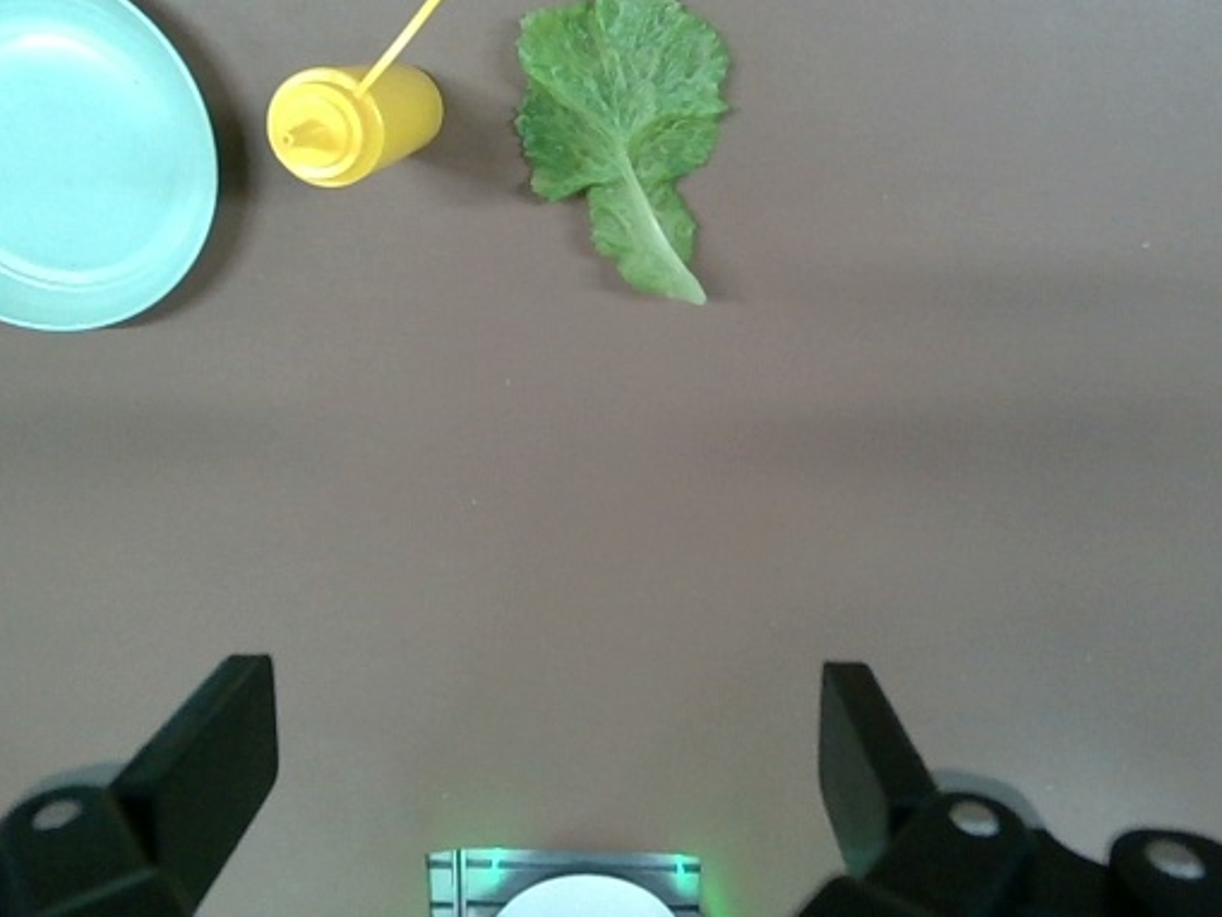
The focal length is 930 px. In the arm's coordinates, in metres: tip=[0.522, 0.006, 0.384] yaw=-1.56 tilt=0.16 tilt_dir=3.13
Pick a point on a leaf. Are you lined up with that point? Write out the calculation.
Leaf: at (625, 70)
Going straight down, the gripper lands at: (594, 266)
Gap right in the picture ≈ 0.018 m
Gap up in the picture ≈ 0.108 m
Picture right, in the arm's axes = (cos(yaw), sin(yaw)) = (cos(-1.56), sin(-1.56)) = (0.011, -1.000)
Picture up, in the arm's axes = (-sin(yaw), cos(yaw)) = (1.000, 0.011)
Move = gap right × picture right + gap up × picture up = 0.018 × (0.011, -1.000) + 0.108 × (1.000, 0.011) = (0.108, -0.017) m
Goal = tip + move = (0.522, 0.006) + (0.108, -0.017) = (0.630, -0.011) m
Distance to move = √(0.108² + (-0.017)²) = 0.109 m
Lined up (within 0.02 m)? 0.109 ≥ 0.02, so no
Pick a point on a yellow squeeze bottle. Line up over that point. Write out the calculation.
Yellow squeeze bottle: at (337, 123)
Going straight down, the gripper lands at: (594, 266)
Gap right in the picture ≈ -0.097 m
Gap up in the picture ≈ 0.088 m
Picture right, in the arm's axes = (cos(yaw), sin(yaw)) = (cos(-1.56), sin(-1.56)) = (0.011, -1.000)
Picture up, in the arm's axes = (-sin(yaw), cos(yaw)) = (1.000, 0.011)
Move = gap right × picture right + gap up × picture up = -0.097 × (0.011, -1.000) + 0.088 × (1.000, 0.011) = (0.087, 0.098) m
Goal = tip + move = (0.522, 0.006) + (0.087, 0.098) = (0.609, 0.104) m
Distance to move = √(0.087² + 0.098²) = 0.131 m
Lined up to begin with (within 0.02 m)? 0.131 ≥ 0.02, so no
